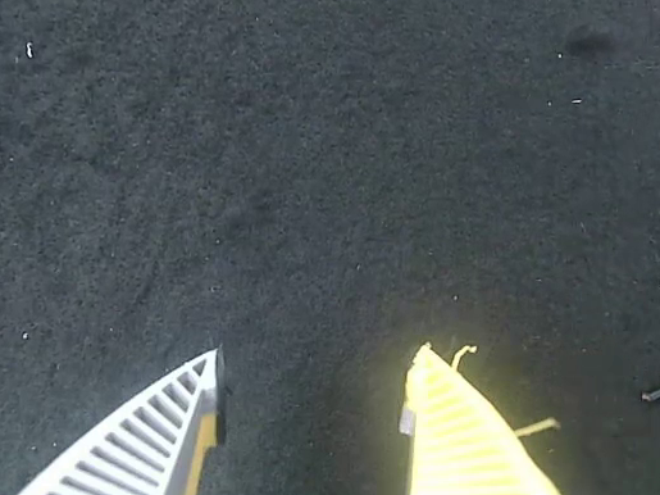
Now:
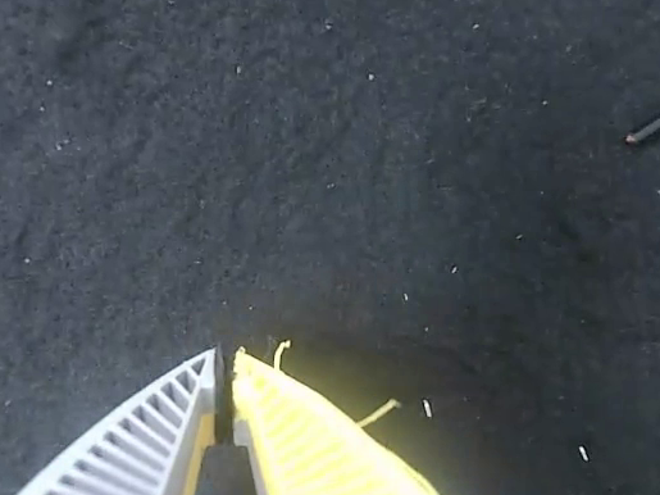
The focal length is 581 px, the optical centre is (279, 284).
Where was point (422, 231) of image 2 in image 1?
hidden
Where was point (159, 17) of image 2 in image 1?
[311, 214]
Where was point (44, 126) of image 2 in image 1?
[206, 272]
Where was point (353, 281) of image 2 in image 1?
hidden
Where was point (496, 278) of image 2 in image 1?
hidden
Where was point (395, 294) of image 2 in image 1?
hidden
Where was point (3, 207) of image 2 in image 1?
[159, 325]
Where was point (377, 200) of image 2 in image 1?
hidden
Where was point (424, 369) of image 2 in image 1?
out of view
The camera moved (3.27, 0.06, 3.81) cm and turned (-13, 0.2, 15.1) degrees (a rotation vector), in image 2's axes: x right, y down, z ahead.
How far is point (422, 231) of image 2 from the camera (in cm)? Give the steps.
Same point in image 1: hidden, so can't triangulate
Depth ≈ 15.9 cm
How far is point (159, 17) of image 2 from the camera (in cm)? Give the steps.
Same point in image 1: (311, 214)
Lens distortion: small
Corrected for the turn = (311, 214) rotated by (13, -0.2, -15.1) degrees = (272, 69)
Disparity in x = 272 − 159 = 113 px
Pixels from centre = 272 − 279 = -7 px
Depth = (focal length × move right − pixels from centre × move ahead) / disparity = (581 × 3.27 − (-7) × 3.81) / 113 = (1899.87 − (-26.67)) / 113 = 1926.54 / 113 = 17.0 cm
